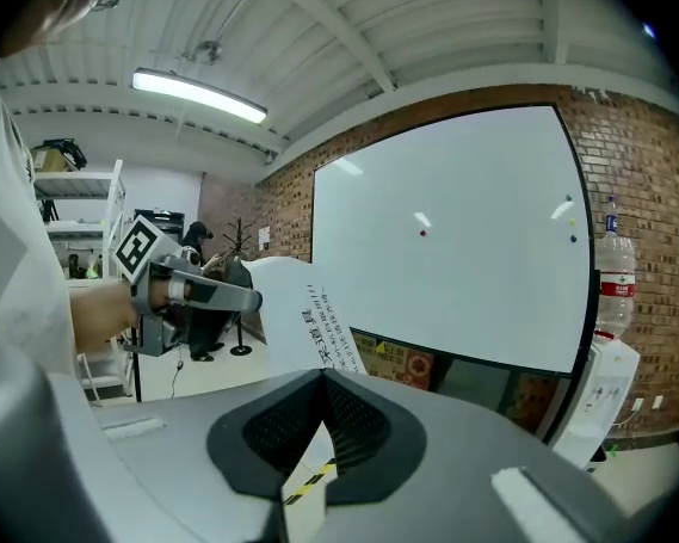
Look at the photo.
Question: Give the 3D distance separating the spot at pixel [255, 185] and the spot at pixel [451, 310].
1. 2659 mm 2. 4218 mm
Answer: 1

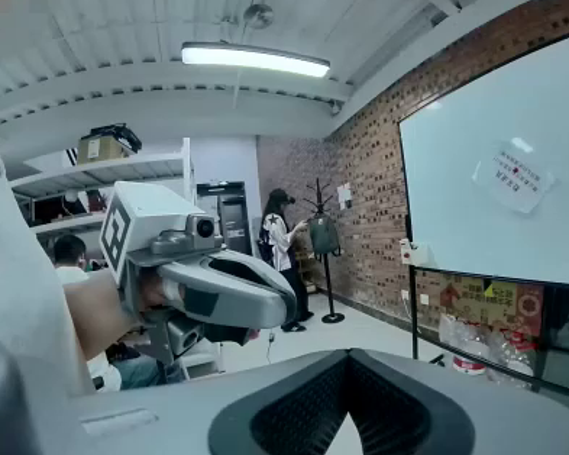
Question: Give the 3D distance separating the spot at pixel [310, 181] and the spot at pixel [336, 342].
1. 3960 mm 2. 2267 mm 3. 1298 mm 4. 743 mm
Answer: 2

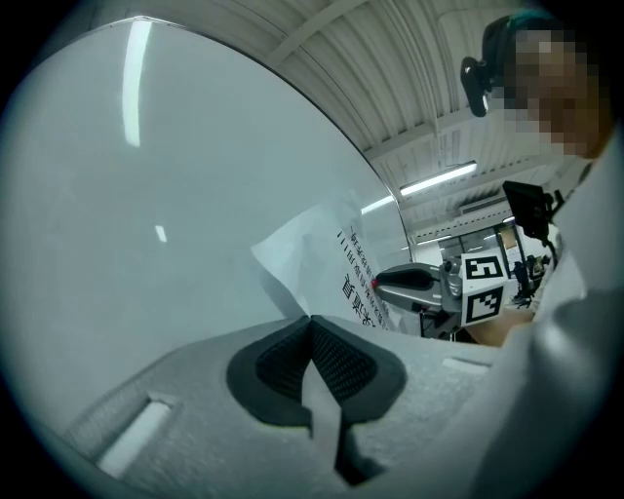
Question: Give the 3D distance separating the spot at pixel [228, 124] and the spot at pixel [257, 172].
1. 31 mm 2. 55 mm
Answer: 2

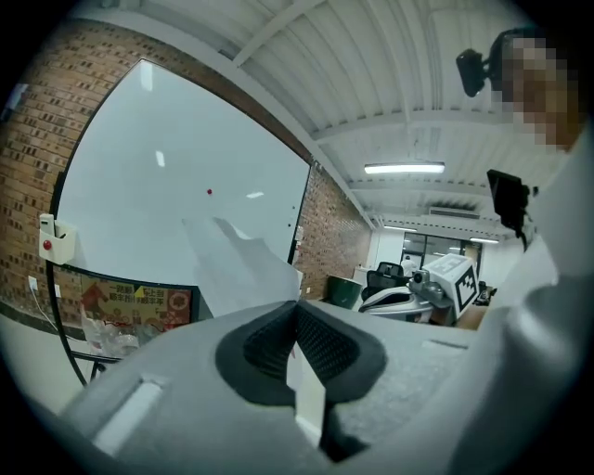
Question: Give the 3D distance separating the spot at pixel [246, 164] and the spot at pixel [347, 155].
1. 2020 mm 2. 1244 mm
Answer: 1

